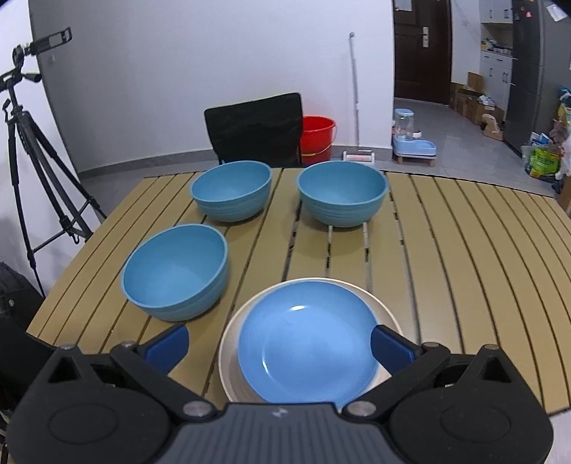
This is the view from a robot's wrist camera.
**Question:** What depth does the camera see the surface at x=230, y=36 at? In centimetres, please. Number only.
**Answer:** 142.5

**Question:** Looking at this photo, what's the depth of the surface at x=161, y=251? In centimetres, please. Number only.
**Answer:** 38.7

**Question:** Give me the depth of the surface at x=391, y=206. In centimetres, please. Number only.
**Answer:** 50.0

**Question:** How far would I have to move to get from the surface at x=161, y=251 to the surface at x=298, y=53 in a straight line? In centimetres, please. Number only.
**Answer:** 155.7

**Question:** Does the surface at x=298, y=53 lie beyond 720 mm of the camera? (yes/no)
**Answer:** yes

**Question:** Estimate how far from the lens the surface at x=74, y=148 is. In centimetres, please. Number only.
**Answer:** 217.3

